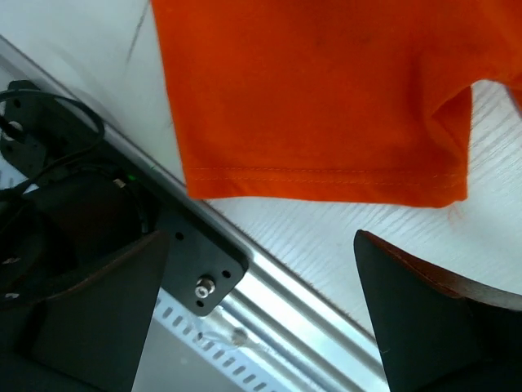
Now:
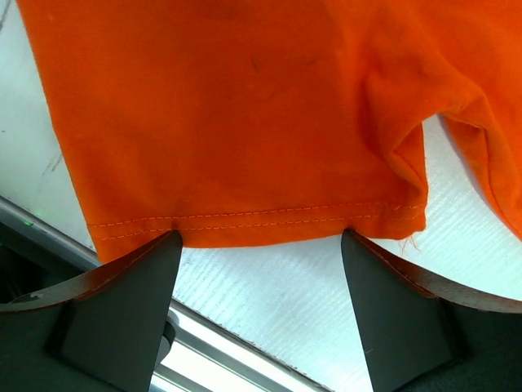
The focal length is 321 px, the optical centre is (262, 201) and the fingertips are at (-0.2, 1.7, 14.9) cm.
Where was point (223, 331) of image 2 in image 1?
[287, 270]
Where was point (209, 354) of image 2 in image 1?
[278, 290]
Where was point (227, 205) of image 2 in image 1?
[287, 162]
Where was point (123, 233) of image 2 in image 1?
[206, 177]
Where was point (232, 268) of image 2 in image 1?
[297, 215]
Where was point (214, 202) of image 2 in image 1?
[278, 158]
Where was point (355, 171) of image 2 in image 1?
[399, 140]
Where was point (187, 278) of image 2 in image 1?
[261, 220]
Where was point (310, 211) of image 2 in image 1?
[357, 174]
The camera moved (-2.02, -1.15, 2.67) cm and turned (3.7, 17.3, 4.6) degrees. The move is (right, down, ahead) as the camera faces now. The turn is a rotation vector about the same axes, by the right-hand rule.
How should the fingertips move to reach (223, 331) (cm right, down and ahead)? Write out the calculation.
Same point in image 1: (287, 270)
Lens distortion: small
Corrected for the turn = (287, 270) rotated by (-3.7, -17.3, -4.6) degrees = (195, 295)
Parallax in y = 295 − 331 = -36 px
Pixels from centre = 295 − 201 = 94 px
Depth = (focal length × move down − pixels from centre × move ahead) / parallax = (321 × (-1.15) − 94 × 2.67) / (-36) = (-369.15 − 250.98) / (-36) = -620.13 / (-36) = 17.2 cm
Right of the camera = (x − centre x) × depth / focal length = (223 − 262) × 17.2 / 321 = -2.1 cm
Down from the camera = (y − centre y) × depth / focal length = (331 − 201) × 17.2 / 321 = 7.0 cm
From the fingertips = (right, down, depth) − fingertips = (-2.1, 7.0, 17.2) − (-0.2, 1.7, 14.9) = (-1.9, 5.3, 2.3) cm
Is that point where the fingertips would close? no
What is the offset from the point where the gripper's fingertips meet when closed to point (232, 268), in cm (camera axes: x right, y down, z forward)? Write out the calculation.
Same point in image 1: (297, 215)
Lens distortion: small
Corrected for the turn = (297, 215) rotated by (-3.7, -17.3, -4.6) degrees = (201, 237)
Parallax in x = 201 − 232 = -31 px
Pixels from centre = 201 − 262 = -61 px
Depth = (focal length × move right − pixels from centre × move ahead) / parallax = (321 × (-2.02) − (-61) × 2.67) / (-31) = (-648.42 − (-162.87)) / (-31) = -485.55 / (-31) = 15.7 cm
Right of the camera = (x − centre x) × depth / focal length = (232 − 262) × 15.7 / 321 = -1.5 cm
Down from the camera = (y − centre y) × depth / focal length = (268 − 201) × 15.7 / 321 = 3.3 cm
From the fingertips = (right, down, depth) − fingertips = (-1.5, 3.3, 15.7) − (-0.2, 1.7, 14.9) = (-1.3, 1.6, 0.8) cm
Is that point where the fingertips would close? maybe
